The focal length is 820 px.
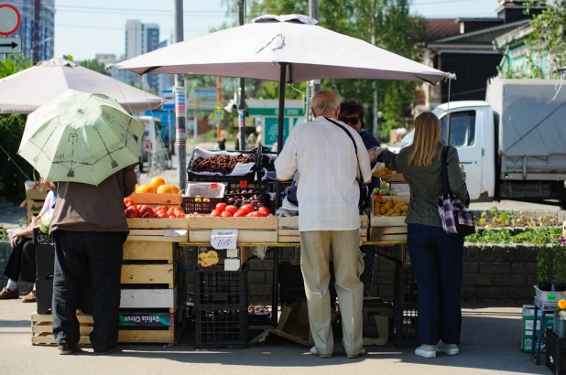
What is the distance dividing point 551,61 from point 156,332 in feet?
63.1

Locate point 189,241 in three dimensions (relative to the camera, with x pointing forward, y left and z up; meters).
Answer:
(7.02, 0.81, -0.47)

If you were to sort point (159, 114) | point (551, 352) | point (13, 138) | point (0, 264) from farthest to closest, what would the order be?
point (159, 114) → point (13, 138) → point (0, 264) → point (551, 352)

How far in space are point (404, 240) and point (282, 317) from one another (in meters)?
1.29

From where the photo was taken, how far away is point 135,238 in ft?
23.0

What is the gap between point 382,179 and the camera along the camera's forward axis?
24.8ft

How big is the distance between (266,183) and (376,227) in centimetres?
159

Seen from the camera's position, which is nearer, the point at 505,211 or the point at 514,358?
the point at 514,358

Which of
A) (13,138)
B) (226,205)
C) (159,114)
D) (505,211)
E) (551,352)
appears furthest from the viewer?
(159,114)

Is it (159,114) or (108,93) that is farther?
(159,114)

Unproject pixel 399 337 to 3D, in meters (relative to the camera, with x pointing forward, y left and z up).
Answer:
(7.05, -1.01, -1.29)

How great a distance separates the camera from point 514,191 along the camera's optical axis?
58.0ft

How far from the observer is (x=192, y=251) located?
29.7 ft

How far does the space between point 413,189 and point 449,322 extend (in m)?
1.13

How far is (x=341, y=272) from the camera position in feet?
21.7

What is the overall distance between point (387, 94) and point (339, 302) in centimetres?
5006

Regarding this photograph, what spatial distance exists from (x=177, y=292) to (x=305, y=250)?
138cm

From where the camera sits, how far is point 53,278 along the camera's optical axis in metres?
6.91

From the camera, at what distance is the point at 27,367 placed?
20.9ft

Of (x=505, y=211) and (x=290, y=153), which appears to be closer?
(x=290, y=153)

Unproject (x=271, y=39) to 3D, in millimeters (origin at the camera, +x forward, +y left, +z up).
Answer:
(6863, 96, 1241)

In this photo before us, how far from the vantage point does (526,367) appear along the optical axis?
6441 millimetres

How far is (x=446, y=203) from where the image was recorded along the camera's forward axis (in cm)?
654
